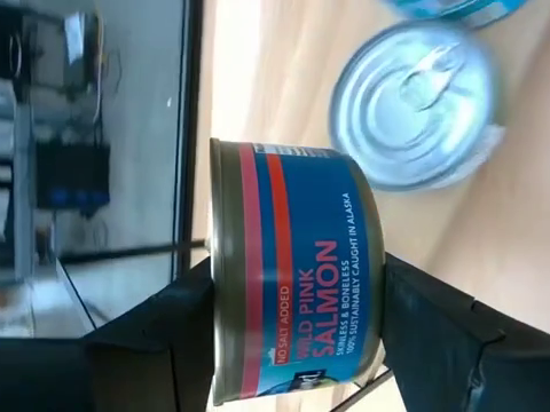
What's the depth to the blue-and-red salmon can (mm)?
87 mm
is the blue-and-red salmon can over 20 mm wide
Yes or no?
Yes
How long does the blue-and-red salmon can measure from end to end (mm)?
67 mm
